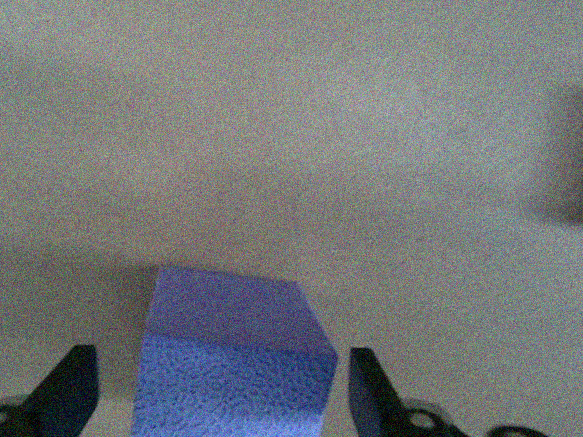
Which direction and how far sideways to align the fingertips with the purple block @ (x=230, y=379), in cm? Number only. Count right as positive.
0.4

